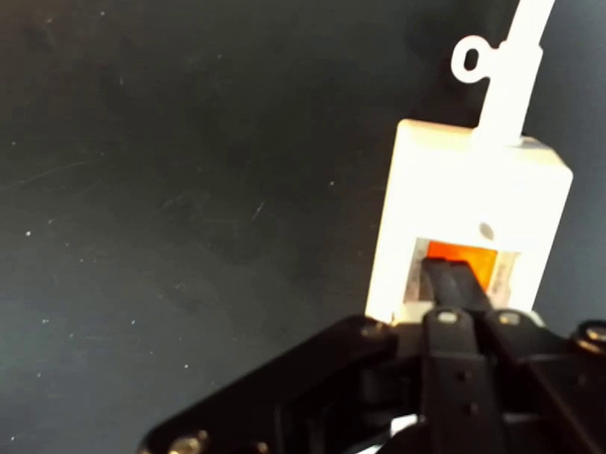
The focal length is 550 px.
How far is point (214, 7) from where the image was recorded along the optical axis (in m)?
0.183

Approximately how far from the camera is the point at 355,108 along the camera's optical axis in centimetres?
18.9

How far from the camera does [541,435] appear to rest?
0.089 metres

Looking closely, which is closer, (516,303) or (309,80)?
(516,303)

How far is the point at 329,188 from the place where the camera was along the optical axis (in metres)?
0.201

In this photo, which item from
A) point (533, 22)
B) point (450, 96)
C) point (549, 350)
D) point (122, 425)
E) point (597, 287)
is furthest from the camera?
point (122, 425)

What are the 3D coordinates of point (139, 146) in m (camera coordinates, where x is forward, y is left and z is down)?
(0.204, 0.059, -0.029)

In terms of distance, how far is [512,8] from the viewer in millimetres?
170

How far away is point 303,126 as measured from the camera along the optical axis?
19.4cm

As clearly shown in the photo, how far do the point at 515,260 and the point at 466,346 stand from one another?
6.1cm

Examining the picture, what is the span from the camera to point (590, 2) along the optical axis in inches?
6.57

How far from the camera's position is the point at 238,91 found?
0.630 feet

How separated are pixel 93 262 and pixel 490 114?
6.32 inches

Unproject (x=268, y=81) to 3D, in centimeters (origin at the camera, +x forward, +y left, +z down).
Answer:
(18.9, 1.1, -5.0)

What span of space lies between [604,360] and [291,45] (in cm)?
13.3

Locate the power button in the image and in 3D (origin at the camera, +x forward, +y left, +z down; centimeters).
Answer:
(478, 259), at (17.0, -5.6, 1.0)

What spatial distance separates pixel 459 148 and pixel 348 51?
2.03 inches

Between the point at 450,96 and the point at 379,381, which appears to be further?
the point at 450,96
